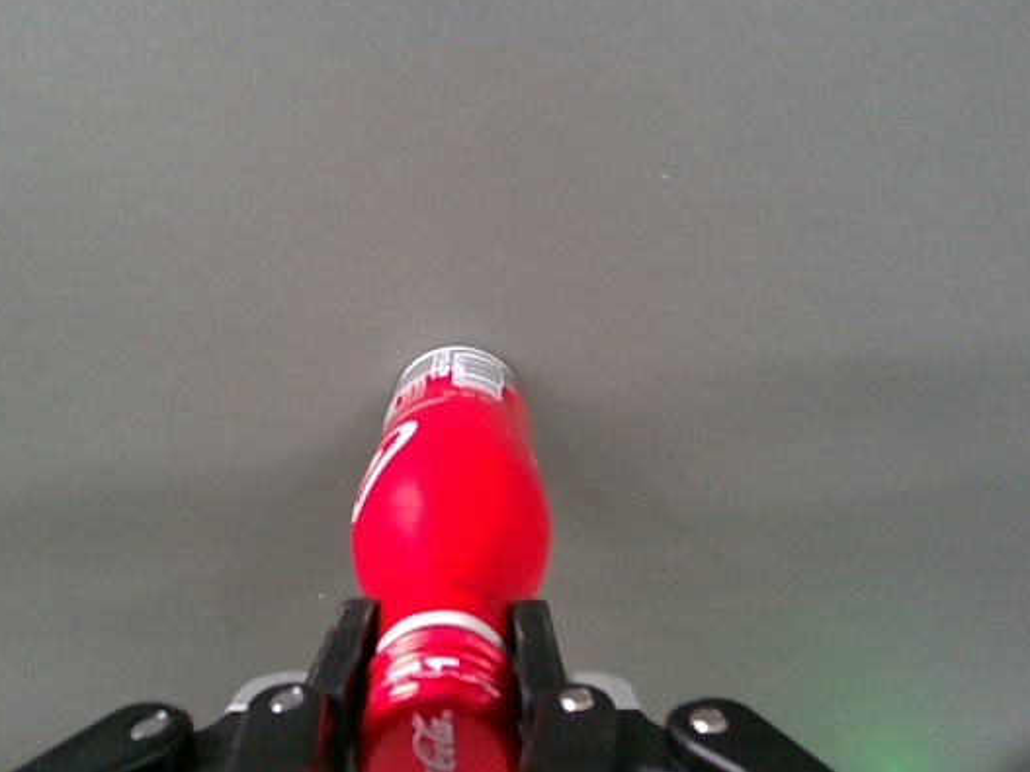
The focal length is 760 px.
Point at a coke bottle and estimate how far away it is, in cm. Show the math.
Location: (450, 516)
Endpoints: (356, 582), (542, 582)
Apparent size = 542 − 356 = 186 px
Physical size ≈ 4.2 cm
Distance from the camera = focal length × physical size ÷ apparent size = 760 × 4.2 ÷ 186 = 17.2 cm
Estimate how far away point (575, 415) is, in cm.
30.1
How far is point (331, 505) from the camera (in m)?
0.30
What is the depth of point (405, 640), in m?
0.13
